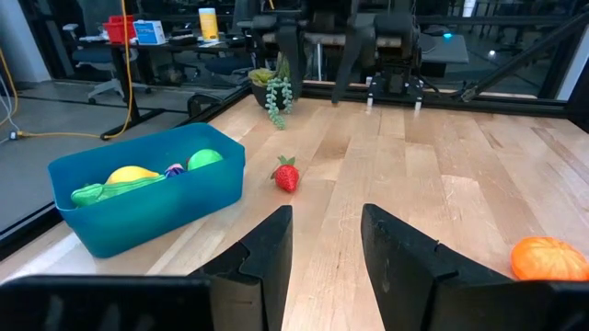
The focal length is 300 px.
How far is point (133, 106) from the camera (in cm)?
276.2
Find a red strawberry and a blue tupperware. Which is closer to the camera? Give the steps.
Red strawberry: at (285, 175), depth: about 37.8 cm
Blue tupperware: at (113, 224), depth: about 27.6 cm
Depths: 27.6 < 37.8
Closer: blue tupperware
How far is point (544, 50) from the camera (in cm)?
56.9
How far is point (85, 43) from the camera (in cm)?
231.8
